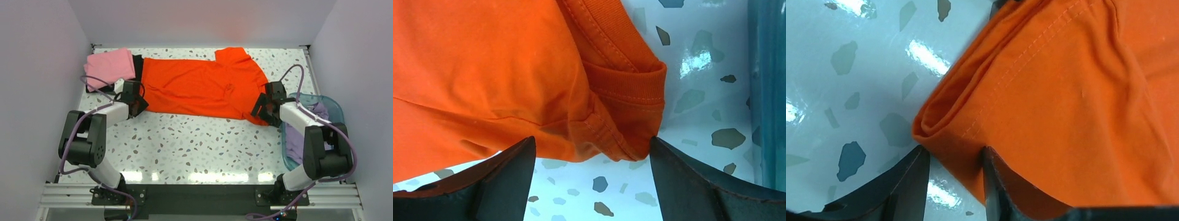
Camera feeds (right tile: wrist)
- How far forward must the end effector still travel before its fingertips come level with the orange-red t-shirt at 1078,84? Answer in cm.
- 4cm
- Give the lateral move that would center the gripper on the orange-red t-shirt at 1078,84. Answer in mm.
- 75mm right
